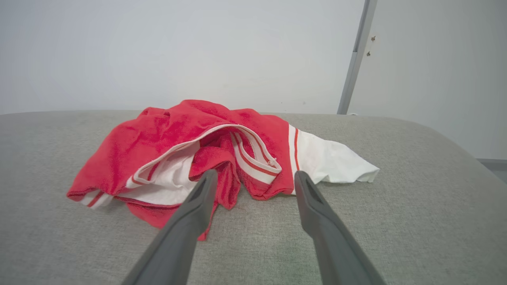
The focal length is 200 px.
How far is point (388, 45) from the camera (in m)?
0.49
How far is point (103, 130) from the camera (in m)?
0.32
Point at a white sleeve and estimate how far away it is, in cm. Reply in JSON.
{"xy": [331, 163], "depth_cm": 20.7}
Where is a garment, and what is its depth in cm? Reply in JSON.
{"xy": [162, 170], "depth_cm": 16.6}
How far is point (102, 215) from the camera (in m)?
0.18
